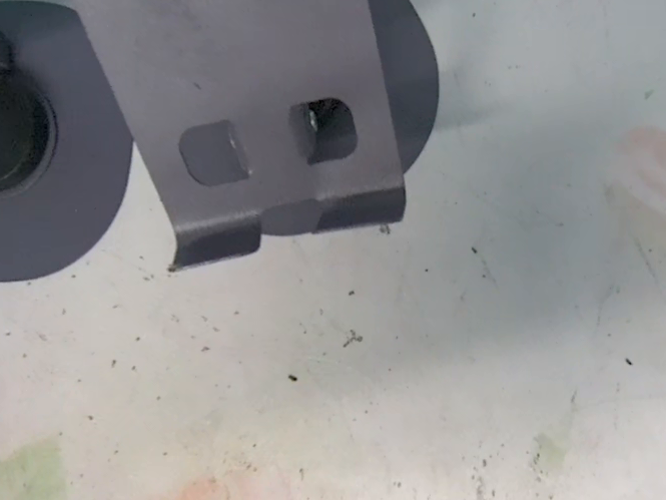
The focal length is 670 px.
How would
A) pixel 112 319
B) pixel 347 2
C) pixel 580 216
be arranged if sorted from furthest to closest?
pixel 112 319 → pixel 580 216 → pixel 347 2

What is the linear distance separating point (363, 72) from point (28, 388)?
0.455 feet

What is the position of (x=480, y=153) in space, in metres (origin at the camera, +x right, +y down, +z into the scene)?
(0.045, -0.026, 0.201)

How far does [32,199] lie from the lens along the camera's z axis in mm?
231

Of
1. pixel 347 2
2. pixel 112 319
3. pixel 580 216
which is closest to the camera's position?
pixel 347 2

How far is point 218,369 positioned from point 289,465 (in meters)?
0.034

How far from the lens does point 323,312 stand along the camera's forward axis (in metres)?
0.204

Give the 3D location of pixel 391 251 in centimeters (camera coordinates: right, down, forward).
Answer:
(1.9, 0.1, 20.2)

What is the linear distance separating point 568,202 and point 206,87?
10.2cm

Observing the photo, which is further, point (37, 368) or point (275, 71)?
point (37, 368)

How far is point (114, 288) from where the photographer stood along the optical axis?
0.220m

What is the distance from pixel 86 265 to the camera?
0.224 m

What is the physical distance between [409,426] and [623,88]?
0.369 ft

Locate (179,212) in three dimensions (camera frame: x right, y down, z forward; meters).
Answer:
(-0.036, -0.007, 0.178)

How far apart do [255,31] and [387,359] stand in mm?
89

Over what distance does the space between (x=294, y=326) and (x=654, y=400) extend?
0.106 m

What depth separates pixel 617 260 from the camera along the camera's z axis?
0.186 metres

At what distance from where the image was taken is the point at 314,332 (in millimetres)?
203

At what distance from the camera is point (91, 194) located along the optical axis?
227 mm

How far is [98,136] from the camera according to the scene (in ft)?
0.754

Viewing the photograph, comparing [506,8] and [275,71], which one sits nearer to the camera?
[275,71]

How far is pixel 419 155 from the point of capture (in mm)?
206
